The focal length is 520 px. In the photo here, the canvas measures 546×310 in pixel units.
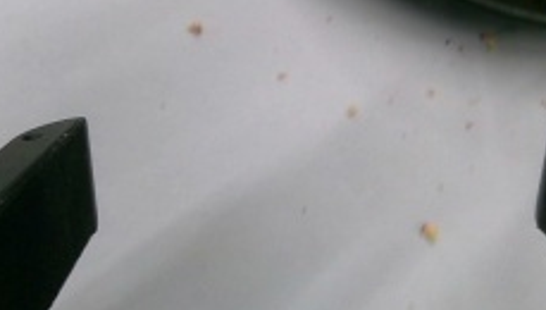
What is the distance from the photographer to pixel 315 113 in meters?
0.155

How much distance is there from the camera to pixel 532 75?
0.168 m

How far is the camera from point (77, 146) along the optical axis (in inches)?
3.47

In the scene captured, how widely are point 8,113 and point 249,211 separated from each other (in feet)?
0.246

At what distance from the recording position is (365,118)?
6.14 inches

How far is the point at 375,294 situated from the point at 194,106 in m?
0.072

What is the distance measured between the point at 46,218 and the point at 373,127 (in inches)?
3.98

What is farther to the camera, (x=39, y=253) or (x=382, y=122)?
(x=382, y=122)

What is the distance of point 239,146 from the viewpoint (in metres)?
0.149

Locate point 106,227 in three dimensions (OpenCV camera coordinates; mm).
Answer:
(-44, 19, 136)

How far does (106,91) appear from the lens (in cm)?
15.2

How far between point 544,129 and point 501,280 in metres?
0.051

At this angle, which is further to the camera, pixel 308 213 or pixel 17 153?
pixel 308 213

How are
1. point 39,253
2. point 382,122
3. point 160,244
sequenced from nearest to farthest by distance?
1. point 39,253
2. point 160,244
3. point 382,122

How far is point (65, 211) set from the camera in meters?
0.085

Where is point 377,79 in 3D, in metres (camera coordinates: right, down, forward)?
(0.033, -0.024, 0.162)

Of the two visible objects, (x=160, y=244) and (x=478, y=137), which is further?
(x=478, y=137)

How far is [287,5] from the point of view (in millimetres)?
171

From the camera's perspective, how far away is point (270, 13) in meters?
0.169

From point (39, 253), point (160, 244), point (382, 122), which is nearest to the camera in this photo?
point (39, 253)

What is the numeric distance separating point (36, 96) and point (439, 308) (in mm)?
126

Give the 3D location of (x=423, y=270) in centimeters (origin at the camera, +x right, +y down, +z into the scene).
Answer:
(3.9, 3.0, 13.9)

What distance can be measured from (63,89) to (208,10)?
5.2cm
